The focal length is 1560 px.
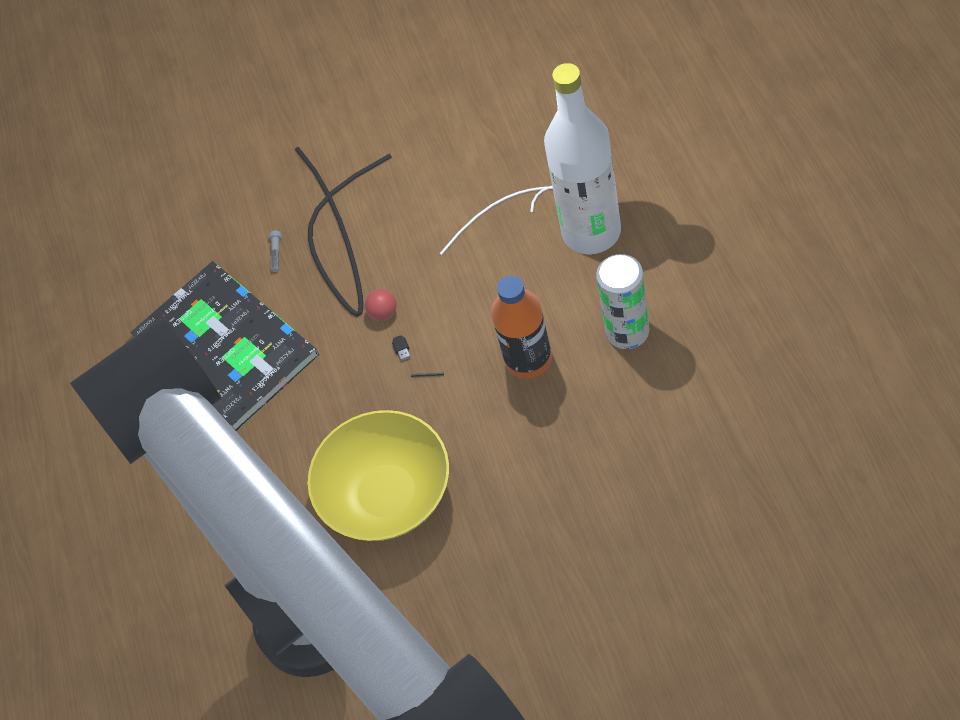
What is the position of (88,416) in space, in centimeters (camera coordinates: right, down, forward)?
(-49.1, 7.1, 195.9)

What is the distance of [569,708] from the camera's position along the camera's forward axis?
167.5 cm

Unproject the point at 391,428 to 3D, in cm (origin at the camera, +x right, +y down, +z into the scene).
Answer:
(-10.5, 8.1, 185.1)

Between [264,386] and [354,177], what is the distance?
0.33 m

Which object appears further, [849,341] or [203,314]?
[203,314]

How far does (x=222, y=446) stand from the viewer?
1366 mm

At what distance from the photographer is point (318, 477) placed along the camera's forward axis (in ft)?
5.99

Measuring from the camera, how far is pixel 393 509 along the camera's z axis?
5.982 ft

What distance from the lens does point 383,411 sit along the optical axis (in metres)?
1.84

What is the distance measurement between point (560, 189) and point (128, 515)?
0.65 metres

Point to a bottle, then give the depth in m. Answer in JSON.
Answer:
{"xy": [581, 169], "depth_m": 1.815}

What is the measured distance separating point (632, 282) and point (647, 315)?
9.6 centimetres

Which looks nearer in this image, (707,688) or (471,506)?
(707,688)

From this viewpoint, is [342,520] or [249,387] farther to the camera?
[249,387]

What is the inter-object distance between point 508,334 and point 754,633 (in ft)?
1.42

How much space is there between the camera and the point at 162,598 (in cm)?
181.6

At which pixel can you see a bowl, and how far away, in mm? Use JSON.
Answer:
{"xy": [378, 475], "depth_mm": 1849}

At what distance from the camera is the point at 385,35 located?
7.236 ft

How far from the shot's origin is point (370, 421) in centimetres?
184.7
